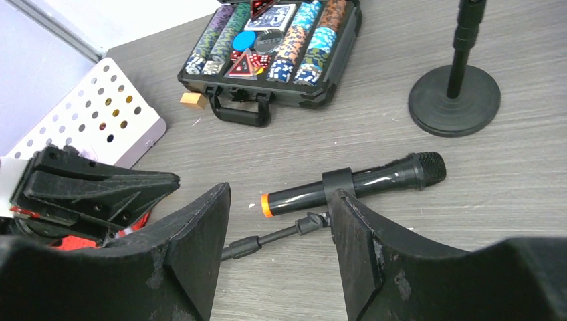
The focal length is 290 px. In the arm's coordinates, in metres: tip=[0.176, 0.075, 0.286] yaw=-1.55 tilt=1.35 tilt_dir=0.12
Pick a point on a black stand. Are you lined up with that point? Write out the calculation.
Black stand: at (453, 108)
Going straight down, the gripper lands at: (368, 257)
Gap right in the image ≈ 0.139 m
Gap up in the image ≈ 0.184 m
Image right, in the arm's axes = (cos(yaw), sin(yaw)) = (cos(-1.55), sin(-1.55)) = (0.021, -1.000)
Image up, in the arm's axes = (-sin(yaw), cos(yaw)) = (1.000, 0.021)
Move = gap right · image right + gap up · image up = 0.139 · (0.021, -1.000) + 0.184 · (1.000, 0.021) = (0.187, -0.135) m
New position = tip + move = (0.176, 0.075) + (0.187, -0.135) = (0.363, -0.060) m
Distance to move = √(0.187² + (-0.135)²) = 0.231 m
Lined up (within 0.02 m)? 0.231 ≥ 0.02, so no
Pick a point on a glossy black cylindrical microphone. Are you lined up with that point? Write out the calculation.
Glossy black cylindrical microphone: at (416, 172)
Going straight down, the gripper lands at: (368, 257)
Gap right in the image ≈ 0.076 m
Gap up in the image ≈ 0.091 m
Image right, in the arm's axes = (cos(yaw), sin(yaw)) = (cos(-1.55), sin(-1.55)) = (0.021, -1.000)
Image up, in the arm's axes = (-sin(yaw), cos(yaw)) = (1.000, 0.021)
Move = gap right · image right + gap up · image up = 0.076 · (0.021, -1.000) + 0.091 · (1.000, 0.021) = (0.093, -0.074) m
New position = tip + move = (0.176, 0.075) + (0.093, -0.074) = (0.269, 0.001) m
Distance to move = √(0.093² + (-0.074)²) = 0.119 m
Lined up (within 0.02 m)? 0.119 ≥ 0.02, so no
